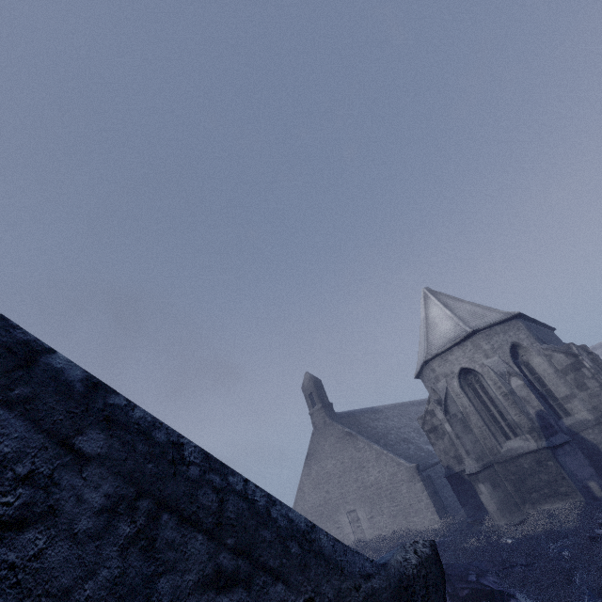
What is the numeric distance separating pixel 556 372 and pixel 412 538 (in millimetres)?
11285

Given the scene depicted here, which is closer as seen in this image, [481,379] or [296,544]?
[296,544]

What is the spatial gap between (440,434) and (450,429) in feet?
10.0

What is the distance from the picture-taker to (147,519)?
44.4 inches

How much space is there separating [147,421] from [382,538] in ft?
81.8

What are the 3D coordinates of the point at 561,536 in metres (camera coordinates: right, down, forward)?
(7.98, 7.23, 9.23)

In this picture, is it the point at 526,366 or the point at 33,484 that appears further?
the point at 526,366

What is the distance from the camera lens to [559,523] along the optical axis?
33.4ft

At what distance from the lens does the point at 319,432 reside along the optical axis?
83.8 ft

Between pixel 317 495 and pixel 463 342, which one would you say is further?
pixel 317 495

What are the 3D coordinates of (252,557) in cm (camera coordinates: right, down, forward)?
(-20, 105, 124)

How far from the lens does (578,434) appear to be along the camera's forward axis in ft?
40.2

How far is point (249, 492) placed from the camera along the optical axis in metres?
1.46

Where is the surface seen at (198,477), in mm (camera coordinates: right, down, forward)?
(-455, 786, 1342)

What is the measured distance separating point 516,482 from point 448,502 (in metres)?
8.48

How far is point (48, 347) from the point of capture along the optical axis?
1382 mm

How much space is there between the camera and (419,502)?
18.4 meters

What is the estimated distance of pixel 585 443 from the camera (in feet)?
39.6

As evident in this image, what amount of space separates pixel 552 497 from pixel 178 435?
1661 centimetres

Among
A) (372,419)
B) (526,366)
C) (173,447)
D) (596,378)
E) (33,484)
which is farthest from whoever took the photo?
(372,419)

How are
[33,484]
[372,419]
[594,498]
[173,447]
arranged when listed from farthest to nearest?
[372,419], [594,498], [173,447], [33,484]

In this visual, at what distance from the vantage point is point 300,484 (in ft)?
85.2

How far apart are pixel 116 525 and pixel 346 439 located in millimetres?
24688
